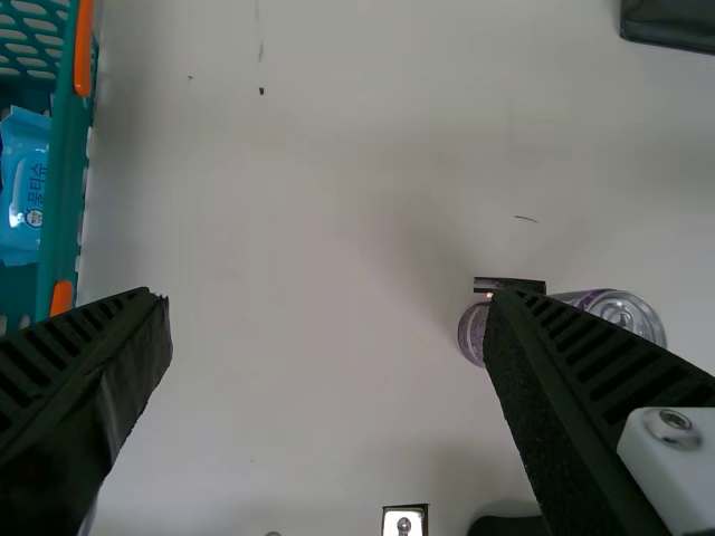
Give me the range from the camera to the can located at [628, 312]. (in cm) Leave out the unit. 24.3
How far does the camera sit from the spot at pixel [442, 465] (cm)? Leave out the unit. 35.2
What is the distance between the spot at pixel [296, 231] and the spot at pixel [442, 465], measured point to point (cm)? Leave out the unit. 22.4
camera distance: the spot at pixel [602, 411] less than the spot at pixel [296, 231]? (yes/no) Yes.
So how far away from us is the spot at pixel [28, 472] in this picture (cm)? Leave out the unit. 6.4
what's the real distance the spot at pixel [602, 411] to the can located at [628, 312]
(in cm) Leave out the unit. 20.3
Can you estimate how far the spot at pixel [172, 470] is from the spot at pixel [28, 472] (cm)? Leave out the unit. 29.2
